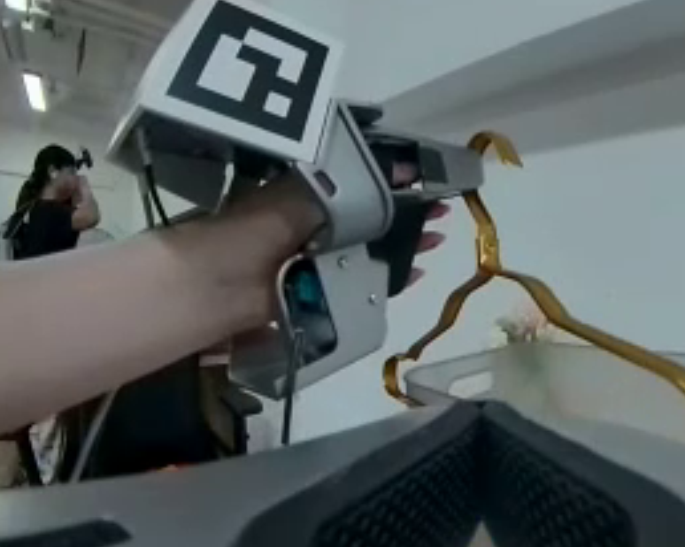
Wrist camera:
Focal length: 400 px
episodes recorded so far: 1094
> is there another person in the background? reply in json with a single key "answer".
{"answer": "yes"}
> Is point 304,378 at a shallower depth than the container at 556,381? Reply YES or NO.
YES.
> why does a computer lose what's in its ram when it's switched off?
ram is volatile memory, so it needs power to keep its data.
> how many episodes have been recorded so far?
1094 episodes
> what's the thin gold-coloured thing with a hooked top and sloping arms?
a clothes hanger
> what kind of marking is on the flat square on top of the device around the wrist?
it has a blocky black and white pattern, like a fiducial marker.
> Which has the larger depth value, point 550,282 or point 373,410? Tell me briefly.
Between point 550,282 and point 373,410, the one lying at greater depth is point 373,410.
